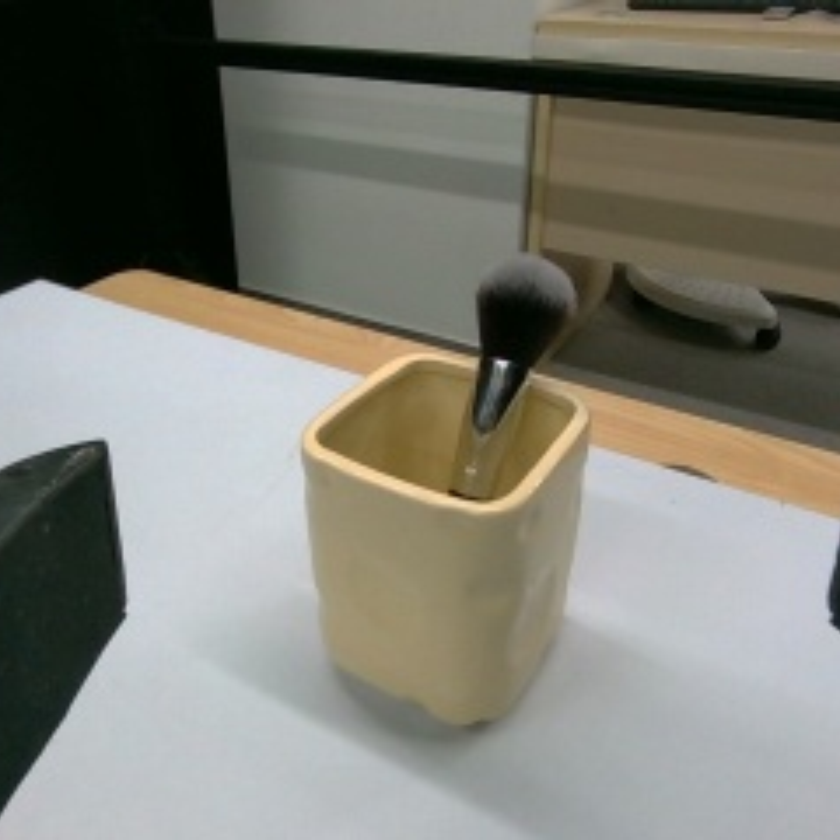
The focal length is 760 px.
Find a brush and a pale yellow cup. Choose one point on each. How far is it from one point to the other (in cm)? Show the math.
Brush: pixel (526, 292), depth: about 25.5 cm
Pale yellow cup: pixel (439, 568), depth: about 23.5 cm
Gap across the image: about 9.4 cm
Depth gap = 25.5 - 23.5 = 2.0 cm
Distance = sqrt(gap across the image^2 + depth gap^2) = sqrt(9.4^2 + 2.0^2) = 9.6 cm
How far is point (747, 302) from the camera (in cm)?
183.2
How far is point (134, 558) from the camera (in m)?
0.365
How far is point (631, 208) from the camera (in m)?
1.434
